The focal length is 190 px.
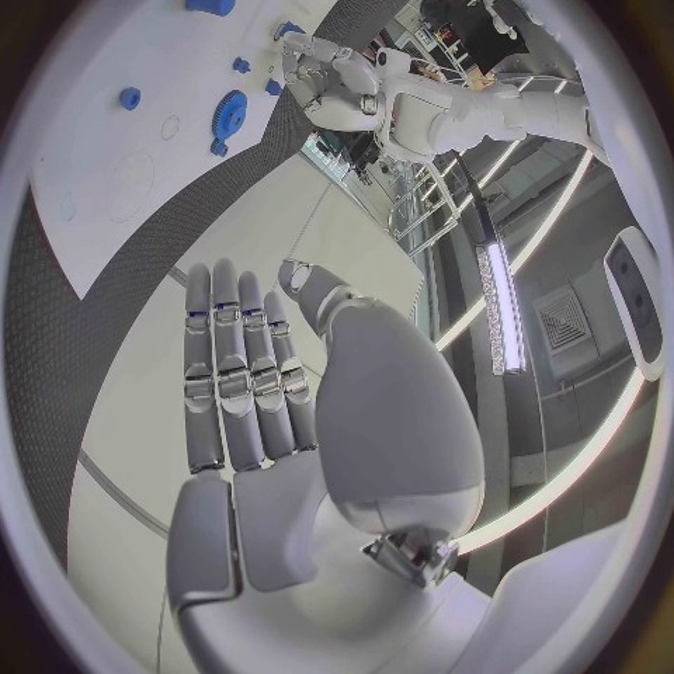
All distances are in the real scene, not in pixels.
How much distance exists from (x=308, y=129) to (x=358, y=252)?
0.912m

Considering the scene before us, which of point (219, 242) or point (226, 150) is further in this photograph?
point (219, 242)

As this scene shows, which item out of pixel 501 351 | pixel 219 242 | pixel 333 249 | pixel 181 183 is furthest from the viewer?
pixel 333 249

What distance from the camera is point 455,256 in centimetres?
257.7

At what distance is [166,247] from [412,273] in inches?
64.81

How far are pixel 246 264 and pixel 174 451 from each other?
1.058 m

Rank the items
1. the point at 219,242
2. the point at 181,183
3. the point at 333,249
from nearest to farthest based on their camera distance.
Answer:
1. the point at 181,183
2. the point at 219,242
3. the point at 333,249

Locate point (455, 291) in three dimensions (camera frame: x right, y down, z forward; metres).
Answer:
(1.881, -0.558, 2.465)

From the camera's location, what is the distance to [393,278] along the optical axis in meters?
1.493

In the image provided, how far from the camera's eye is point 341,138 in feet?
4.664

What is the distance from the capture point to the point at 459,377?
2119 mm

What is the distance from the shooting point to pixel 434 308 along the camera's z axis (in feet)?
8.591

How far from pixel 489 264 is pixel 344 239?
1.018m

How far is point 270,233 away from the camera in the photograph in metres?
1.184

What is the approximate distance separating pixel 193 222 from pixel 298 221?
105.8 centimetres

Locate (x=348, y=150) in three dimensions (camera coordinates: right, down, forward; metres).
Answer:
(0.178, -1.440, 1.489)

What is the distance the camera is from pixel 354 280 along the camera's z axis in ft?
4.677

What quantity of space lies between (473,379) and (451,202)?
1701 mm

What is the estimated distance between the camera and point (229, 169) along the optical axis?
0.286 m

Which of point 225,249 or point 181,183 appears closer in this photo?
point 181,183

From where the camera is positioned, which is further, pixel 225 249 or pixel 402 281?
pixel 402 281

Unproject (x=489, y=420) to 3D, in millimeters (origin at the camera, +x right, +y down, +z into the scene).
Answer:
(1755, 733, 1592)

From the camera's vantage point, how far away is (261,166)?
0.421 meters
